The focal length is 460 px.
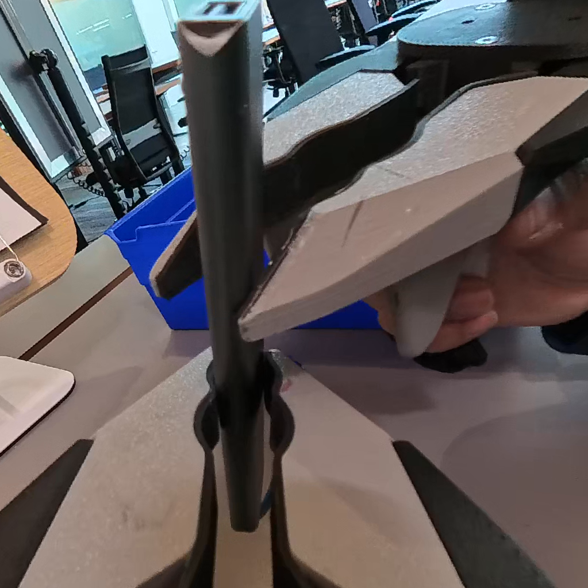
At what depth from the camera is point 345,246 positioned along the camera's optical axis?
0.319 feet

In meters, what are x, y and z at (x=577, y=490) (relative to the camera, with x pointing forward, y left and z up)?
(0.206, -0.127, -0.090)

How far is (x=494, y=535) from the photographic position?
0.07 metres

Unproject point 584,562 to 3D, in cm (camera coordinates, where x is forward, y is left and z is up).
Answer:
(17.8, -11.6, -10.8)

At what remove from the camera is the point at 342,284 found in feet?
0.31

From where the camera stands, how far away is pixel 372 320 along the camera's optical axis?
346mm

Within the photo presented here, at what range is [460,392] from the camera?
0.28 m

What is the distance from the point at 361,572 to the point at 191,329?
37.1 centimetres

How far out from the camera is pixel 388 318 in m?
0.20

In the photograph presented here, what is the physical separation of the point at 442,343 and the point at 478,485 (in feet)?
0.27

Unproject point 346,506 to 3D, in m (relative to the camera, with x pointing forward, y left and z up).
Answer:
(0.075, -0.009, -0.037)

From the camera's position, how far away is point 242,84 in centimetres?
7.4

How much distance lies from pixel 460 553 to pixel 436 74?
5.48 inches

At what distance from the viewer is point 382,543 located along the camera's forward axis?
68 millimetres

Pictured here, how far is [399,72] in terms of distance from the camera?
0.548 feet
